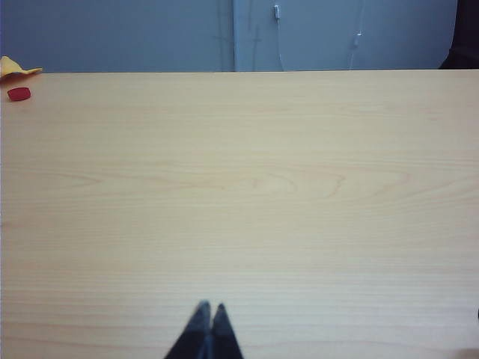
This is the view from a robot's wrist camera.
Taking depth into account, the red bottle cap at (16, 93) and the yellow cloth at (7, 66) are 14.9 centimetres apart.
